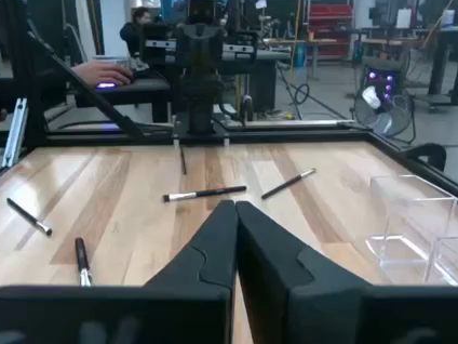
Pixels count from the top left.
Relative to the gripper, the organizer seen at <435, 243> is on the right.
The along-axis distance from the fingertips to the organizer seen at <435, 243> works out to 9 in.
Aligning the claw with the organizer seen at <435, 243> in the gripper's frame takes 10 in to the right and 7 in down.
